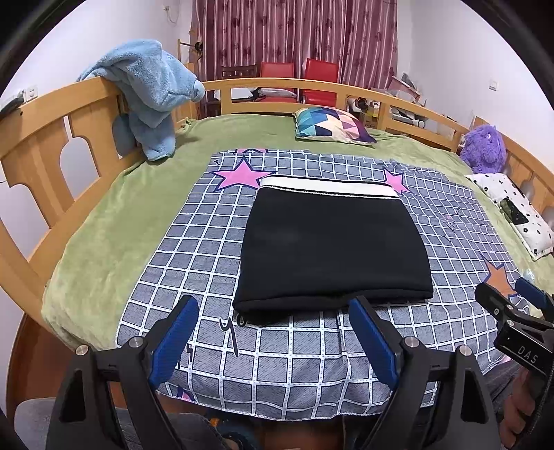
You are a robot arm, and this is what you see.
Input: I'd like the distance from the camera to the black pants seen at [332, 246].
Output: 32.1 cm
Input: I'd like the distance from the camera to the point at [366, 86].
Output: 187.7 cm
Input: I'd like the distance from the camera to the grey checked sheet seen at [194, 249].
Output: 36.9 cm
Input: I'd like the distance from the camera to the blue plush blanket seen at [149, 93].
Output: 46.7 cm
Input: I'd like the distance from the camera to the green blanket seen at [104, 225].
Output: 40.7 cm
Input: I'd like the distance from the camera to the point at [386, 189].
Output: 40.7 cm
